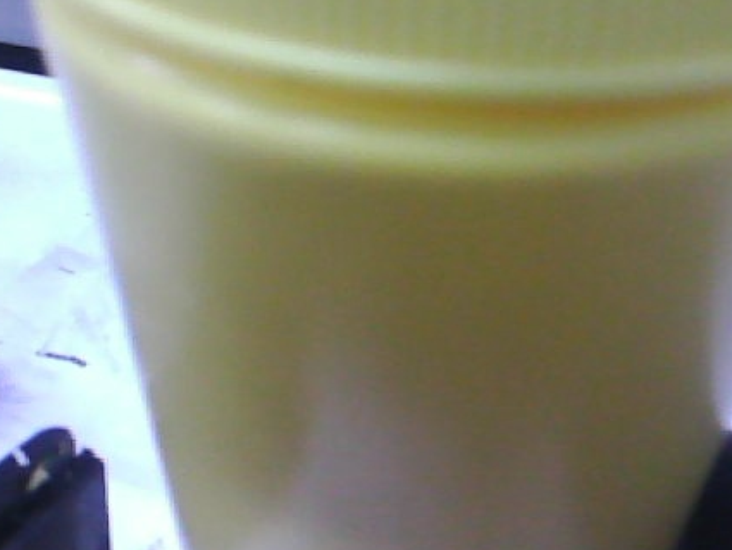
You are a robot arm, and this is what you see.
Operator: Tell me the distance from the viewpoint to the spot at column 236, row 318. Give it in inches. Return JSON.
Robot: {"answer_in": 3.4}
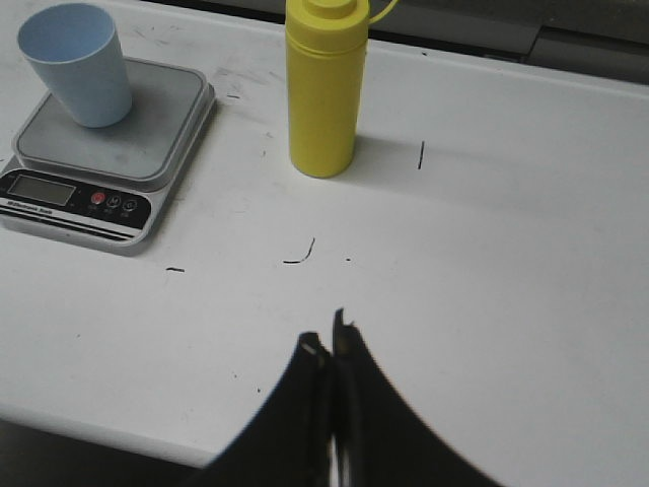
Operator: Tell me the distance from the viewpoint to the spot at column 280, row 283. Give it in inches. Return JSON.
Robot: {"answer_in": 16.7}
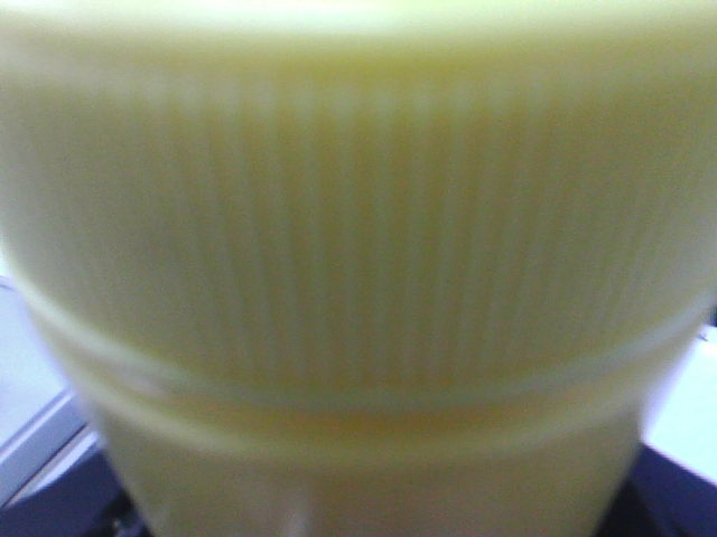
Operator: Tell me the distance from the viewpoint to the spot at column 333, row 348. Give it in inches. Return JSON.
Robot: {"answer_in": 2.4}
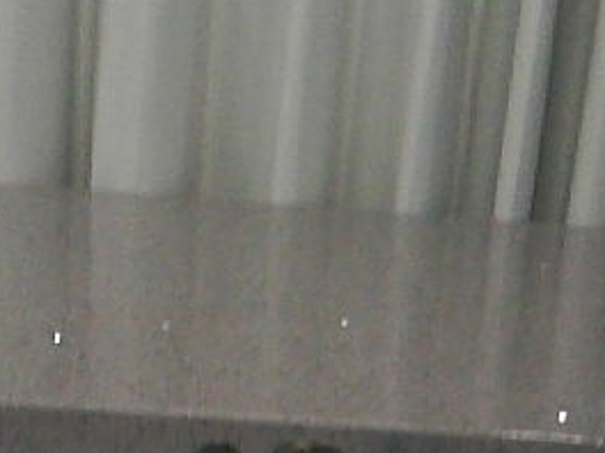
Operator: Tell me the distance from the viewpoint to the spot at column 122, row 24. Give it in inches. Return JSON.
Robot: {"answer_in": 45.4}
